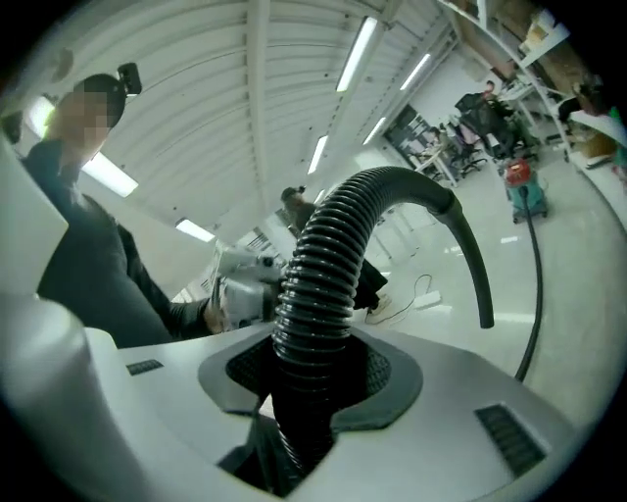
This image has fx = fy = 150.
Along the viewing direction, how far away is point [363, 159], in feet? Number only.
15.6
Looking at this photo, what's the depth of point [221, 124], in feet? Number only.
4.6
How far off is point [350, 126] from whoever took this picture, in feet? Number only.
12.0
